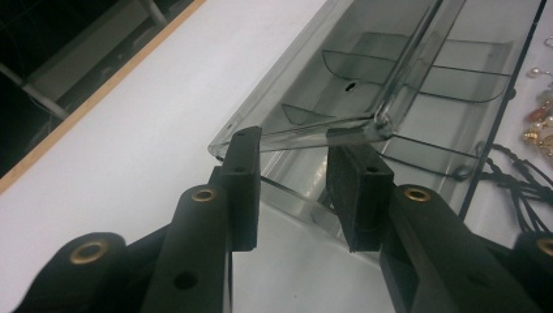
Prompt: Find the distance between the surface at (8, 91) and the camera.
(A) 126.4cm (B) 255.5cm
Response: (A) 126.4cm

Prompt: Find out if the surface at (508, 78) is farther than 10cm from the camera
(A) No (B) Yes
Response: (B) Yes

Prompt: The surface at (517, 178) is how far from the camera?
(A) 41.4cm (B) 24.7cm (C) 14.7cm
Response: (C) 14.7cm

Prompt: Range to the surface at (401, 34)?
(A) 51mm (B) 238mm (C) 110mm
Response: (B) 238mm

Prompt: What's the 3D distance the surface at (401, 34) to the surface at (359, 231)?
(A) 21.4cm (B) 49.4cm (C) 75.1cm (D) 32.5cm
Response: (A) 21.4cm

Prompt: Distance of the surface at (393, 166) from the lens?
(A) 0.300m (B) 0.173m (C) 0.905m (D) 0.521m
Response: (B) 0.173m

